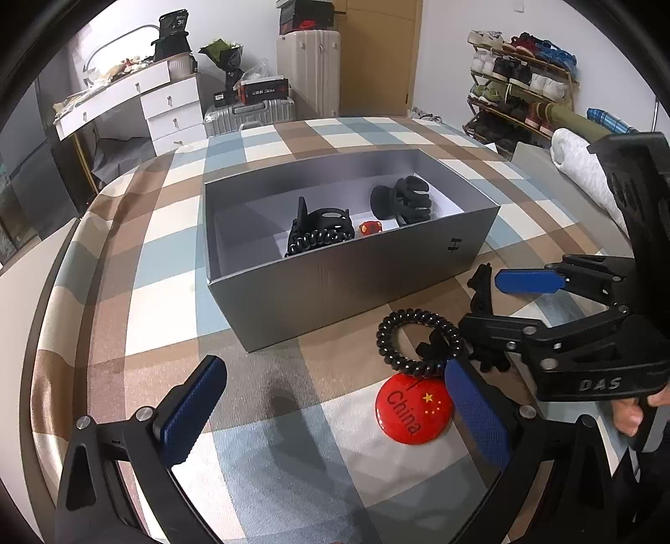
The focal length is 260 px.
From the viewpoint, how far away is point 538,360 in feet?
0.278

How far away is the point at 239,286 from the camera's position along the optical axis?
0.105 m

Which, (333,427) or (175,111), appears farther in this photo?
(175,111)

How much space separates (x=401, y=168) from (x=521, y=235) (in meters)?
0.160

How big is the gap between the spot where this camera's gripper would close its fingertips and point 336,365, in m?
0.015

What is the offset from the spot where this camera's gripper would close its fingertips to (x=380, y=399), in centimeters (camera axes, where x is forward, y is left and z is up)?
(-0.5, -2.4, -2.5)

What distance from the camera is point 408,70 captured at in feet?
5.213

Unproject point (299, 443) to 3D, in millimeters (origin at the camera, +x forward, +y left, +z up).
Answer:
(113, 18, -80)

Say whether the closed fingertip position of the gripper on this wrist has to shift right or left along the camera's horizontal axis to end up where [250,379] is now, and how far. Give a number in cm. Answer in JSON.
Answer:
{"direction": "left", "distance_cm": 4.8}

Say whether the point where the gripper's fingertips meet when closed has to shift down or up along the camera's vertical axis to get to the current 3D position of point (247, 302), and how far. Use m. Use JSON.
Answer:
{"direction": "up", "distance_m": 0.027}

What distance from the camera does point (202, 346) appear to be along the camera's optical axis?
0.144 meters

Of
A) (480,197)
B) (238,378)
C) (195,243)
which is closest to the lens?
(238,378)

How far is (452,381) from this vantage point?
9.8 cm

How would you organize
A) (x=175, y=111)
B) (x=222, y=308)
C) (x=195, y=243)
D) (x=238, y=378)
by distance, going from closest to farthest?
1. (x=222, y=308)
2. (x=238, y=378)
3. (x=195, y=243)
4. (x=175, y=111)

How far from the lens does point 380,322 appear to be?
0.160m

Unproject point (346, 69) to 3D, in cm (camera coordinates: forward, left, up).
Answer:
(146.6, -8.6, 167.3)

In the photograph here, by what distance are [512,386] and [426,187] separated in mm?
166

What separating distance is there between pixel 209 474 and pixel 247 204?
178 mm

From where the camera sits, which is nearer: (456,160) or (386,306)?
(386,306)

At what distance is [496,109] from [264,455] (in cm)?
171.8

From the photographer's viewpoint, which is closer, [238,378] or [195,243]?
[238,378]

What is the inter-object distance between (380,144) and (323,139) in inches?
3.52

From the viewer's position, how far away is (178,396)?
0.235 feet

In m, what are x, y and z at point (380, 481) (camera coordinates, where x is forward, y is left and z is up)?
(0.100, -0.023, -0.098)

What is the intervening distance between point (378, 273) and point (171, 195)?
277 millimetres

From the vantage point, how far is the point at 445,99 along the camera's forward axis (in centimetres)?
149.8

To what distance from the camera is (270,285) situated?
113 millimetres
